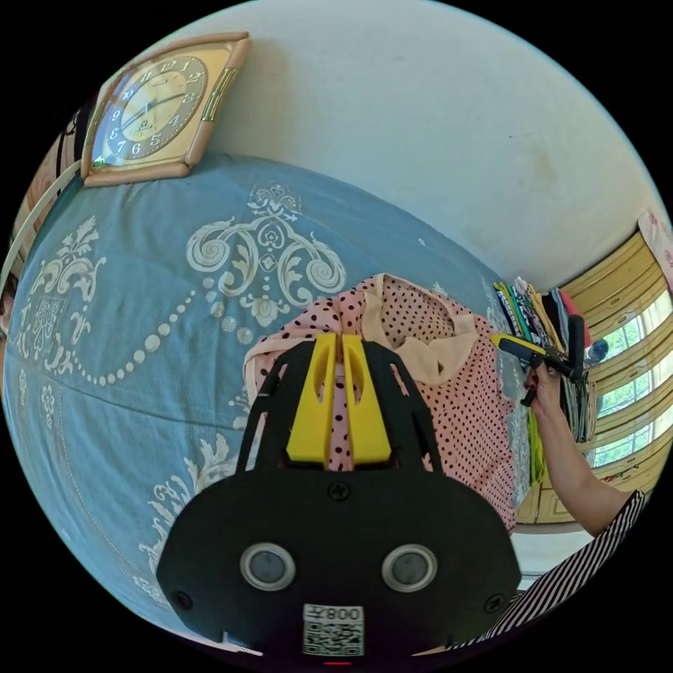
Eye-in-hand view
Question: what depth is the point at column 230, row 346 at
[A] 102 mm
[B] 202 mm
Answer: [B] 202 mm

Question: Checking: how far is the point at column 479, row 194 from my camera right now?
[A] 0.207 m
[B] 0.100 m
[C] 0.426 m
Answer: [C] 0.426 m

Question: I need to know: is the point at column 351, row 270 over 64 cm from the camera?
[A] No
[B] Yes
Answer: [A] No

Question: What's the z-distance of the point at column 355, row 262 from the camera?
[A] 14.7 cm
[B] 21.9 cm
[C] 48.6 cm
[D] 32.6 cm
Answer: [D] 32.6 cm

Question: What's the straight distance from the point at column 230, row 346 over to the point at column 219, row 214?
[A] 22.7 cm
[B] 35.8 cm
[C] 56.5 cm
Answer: [A] 22.7 cm

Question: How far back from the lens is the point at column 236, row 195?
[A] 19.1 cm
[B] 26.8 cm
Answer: [B] 26.8 cm

